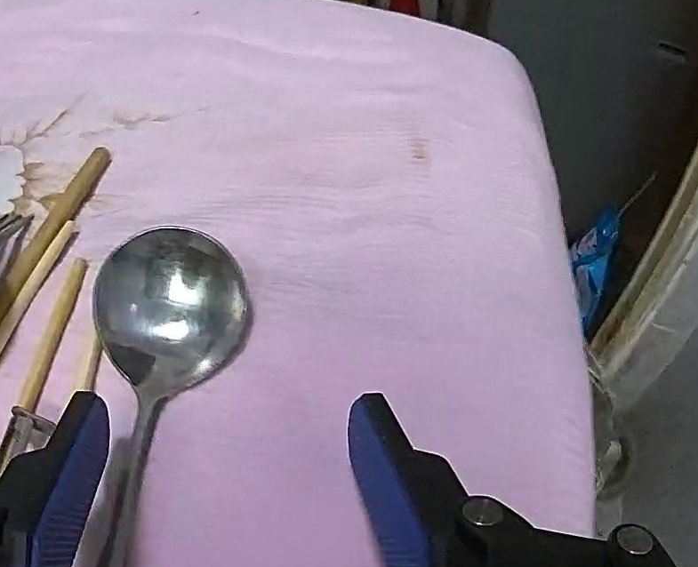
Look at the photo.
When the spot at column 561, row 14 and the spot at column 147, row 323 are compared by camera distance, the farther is the spot at column 561, row 14.
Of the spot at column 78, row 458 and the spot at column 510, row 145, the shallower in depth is the spot at column 78, row 458.
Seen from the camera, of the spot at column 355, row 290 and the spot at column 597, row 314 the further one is the spot at column 597, row 314.
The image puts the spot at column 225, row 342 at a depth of 145 millimeters.
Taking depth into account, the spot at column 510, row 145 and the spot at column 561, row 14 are 822 millimeters apart.
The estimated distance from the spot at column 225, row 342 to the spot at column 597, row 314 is 987 millimeters.
